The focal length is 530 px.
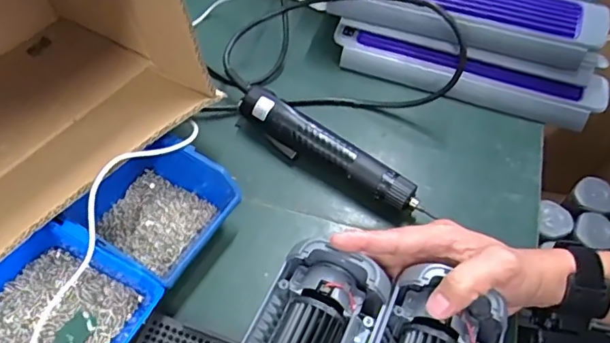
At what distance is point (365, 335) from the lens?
38.2 cm

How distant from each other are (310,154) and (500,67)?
23.6 centimetres

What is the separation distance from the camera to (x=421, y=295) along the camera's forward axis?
40.4 cm

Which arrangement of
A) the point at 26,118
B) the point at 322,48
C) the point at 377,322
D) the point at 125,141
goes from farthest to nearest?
the point at 322,48
the point at 26,118
the point at 125,141
the point at 377,322

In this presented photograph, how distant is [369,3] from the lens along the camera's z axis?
568 millimetres

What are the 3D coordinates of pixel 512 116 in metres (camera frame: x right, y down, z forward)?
(0.232, -0.062, 0.585)

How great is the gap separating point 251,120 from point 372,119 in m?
0.13

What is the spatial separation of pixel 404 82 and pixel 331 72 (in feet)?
0.28

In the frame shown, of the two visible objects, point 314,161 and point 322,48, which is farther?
point 322,48

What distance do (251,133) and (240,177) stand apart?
5.1cm

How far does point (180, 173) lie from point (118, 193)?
0.200ft

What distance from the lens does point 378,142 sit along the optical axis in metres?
0.56

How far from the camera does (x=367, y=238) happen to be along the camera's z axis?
1.267 feet

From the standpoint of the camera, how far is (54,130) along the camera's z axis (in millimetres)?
504

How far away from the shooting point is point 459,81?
1.905ft

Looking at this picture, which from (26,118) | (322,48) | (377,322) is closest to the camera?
(377,322)

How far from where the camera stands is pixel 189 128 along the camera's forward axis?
1.585ft

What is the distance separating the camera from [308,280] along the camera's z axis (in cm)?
40.5

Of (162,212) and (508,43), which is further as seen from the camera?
(508,43)

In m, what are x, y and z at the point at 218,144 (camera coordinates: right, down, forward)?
(-0.092, -0.029, 0.561)

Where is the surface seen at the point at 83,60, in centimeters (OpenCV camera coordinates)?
(-24.0, -12.1, 56.9)

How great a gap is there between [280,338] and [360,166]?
7.36 inches

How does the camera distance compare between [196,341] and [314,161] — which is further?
[314,161]
